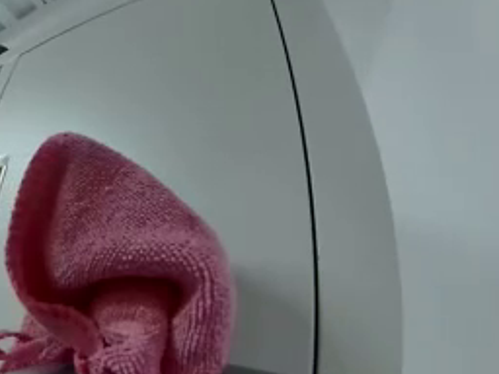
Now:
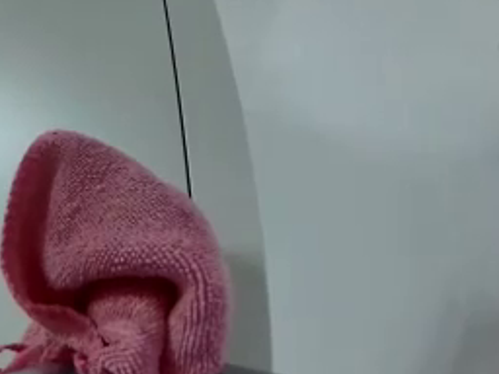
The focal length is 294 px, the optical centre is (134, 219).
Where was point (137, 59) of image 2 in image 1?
[265, 194]
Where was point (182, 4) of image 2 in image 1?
[331, 115]
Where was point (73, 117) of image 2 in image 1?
hidden
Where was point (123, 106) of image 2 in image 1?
[240, 268]
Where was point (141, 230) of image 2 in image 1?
moved
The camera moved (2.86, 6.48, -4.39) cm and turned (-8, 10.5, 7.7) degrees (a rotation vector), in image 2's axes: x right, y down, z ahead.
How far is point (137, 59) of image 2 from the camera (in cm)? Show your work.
Same point in image 1: (265, 194)
Lens distortion: too large to triangulate
Depth by eye ≈ 16.8 cm
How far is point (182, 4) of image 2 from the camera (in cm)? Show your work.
Same point in image 1: (331, 115)
Lens distortion: too large to triangulate
Depth by eye ≈ 16.5 cm
